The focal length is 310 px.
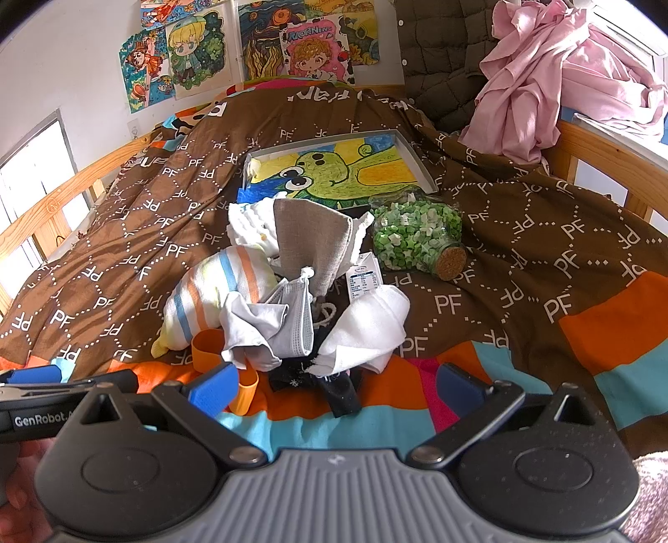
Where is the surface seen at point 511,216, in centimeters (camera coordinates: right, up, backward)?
(24.7, 10.6, -38.2)

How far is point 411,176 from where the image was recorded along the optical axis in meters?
0.602

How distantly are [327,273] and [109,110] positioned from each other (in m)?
1.500

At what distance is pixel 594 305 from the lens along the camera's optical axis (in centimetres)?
22.3

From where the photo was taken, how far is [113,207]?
0.585m

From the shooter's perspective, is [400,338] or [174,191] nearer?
[400,338]

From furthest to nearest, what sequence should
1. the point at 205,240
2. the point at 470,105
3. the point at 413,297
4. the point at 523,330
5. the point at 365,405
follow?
the point at 470,105 → the point at 205,240 → the point at 413,297 → the point at 523,330 → the point at 365,405

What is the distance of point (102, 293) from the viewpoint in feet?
1.262

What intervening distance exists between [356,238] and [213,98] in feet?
3.656

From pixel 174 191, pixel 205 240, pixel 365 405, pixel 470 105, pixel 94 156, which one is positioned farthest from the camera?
pixel 94 156

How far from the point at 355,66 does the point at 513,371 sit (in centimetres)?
120.3

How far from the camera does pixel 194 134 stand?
0.680 metres

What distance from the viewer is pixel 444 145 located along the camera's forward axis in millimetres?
541

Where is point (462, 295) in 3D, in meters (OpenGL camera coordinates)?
(0.153, -0.006, -0.357)

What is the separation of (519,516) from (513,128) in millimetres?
592

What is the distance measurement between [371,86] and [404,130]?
52.2cm

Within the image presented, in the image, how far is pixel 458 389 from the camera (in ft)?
0.350

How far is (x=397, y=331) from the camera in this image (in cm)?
29.9

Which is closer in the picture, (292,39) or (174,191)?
(174,191)

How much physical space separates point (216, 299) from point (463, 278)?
0.305 meters

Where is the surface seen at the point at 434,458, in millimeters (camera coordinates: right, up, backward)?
(20, -34, -54)

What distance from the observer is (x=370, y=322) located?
0.977 ft
